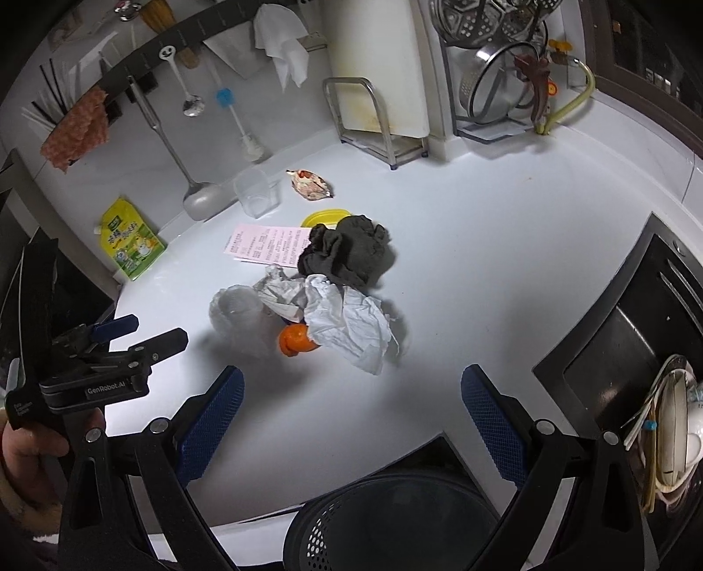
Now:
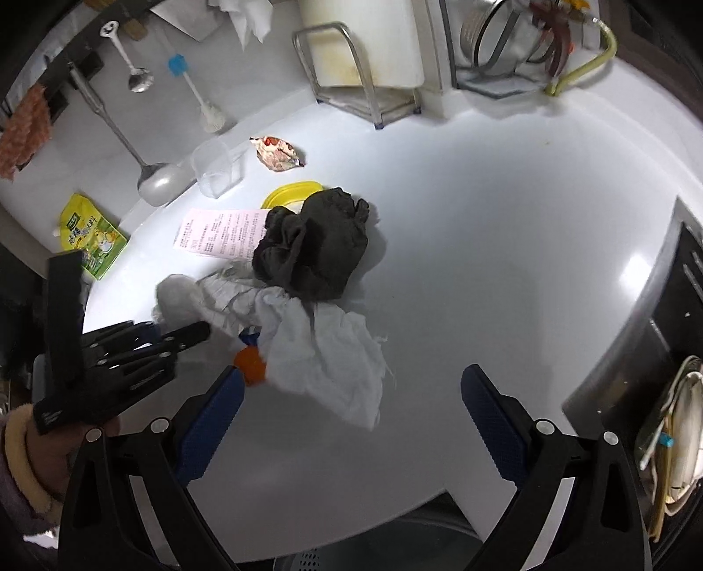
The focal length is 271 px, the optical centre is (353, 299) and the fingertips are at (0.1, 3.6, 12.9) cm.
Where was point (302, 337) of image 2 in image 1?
[335, 312]
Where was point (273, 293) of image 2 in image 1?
[318, 279]
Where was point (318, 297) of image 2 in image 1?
[349, 283]
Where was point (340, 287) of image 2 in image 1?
[364, 280]
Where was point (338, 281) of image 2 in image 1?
[363, 276]
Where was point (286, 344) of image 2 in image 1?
[323, 316]
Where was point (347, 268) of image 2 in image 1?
[369, 269]
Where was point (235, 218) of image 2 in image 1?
[280, 233]
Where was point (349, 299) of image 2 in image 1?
[370, 289]
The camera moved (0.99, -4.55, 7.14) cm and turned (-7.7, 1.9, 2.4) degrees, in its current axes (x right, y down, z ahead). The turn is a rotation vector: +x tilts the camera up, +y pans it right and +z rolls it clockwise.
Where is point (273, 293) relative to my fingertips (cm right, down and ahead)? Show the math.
In image 1: (318, 279)
Lens distortion: small
Corrected for the turn = (318, 279) rotated by (7.7, -1.9, -2.4) degrees = (306, 243)
Parallax in y = 243 − 293 = -50 px
Pixels from centre = 243 − 299 = -56 px
Depth = (focal length × move down − pixels from centre × move ahead) ÷ parallax = (271 × (-4.55) − (-56) × 7.14) ÷ (-50) = (-1233.05 − (-399.84)) ÷ (-50) = -833.21 ÷ (-50) = 16.7 cm
Right of the camera = (x − centre x) × depth ÷ focal length = (273 − 353) × 16.7 ÷ 271 = -4.9 cm
Down from the camera = (y − centre y) × depth ÷ focal length = (293 − 299) × 16.7 ÷ 271 = -0.4 cm
From the fingertips = (right, down, depth) − fingertips = (-4.9, -0.4, 16.7) − (0.1, 3.6, 12.9) = (-5.0, -4.0, 3.8) cm
Is that point where the fingertips would close? no
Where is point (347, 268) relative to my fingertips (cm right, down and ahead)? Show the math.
In image 1: (369, 269)
Lens distortion: small
Corrected for the turn = (369, 269) rotated by (7.7, -1.9, -2.4) degrees = (358, 231)
Parallax in y = 231 − 268 = -37 px
Pixels from centre = 231 − 299 = -68 px
Depth = (focal length × move down − pixels from centre × move ahead) ÷ parallax = (271 × (-4.55) − (-68) × 7.14) ÷ (-37) = (-1233.05 − (-485.52)) ÷ (-37) = -747.53 ÷ (-37) = 20.2 cm
Right of the camera = (x − centre x) × depth ÷ focal length = (347 − 353) × 20.2 ÷ 271 = -0.4 cm
Down from the camera = (y − centre y) × depth ÷ focal length = (268 − 299) × 20.2 ÷ 271 = -2.3 cm
From the fingertips = (right, down, depth) − fingertips = (-0.4, -2.3, 20.2) − (0.1, 3.6, 12.9) = (-0.5, -5.9, 7.3) cm
Is that point where the fingertips would close? no
